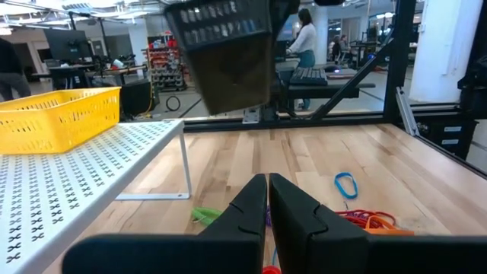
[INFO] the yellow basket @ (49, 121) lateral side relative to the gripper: Left.
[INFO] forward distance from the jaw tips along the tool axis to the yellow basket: 16.1 cm.
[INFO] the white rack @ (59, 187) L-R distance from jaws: Left: 17.5 cm.
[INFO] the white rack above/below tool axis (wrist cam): Down: 5.8 cm.
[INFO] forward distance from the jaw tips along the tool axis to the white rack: 9.1 cm.
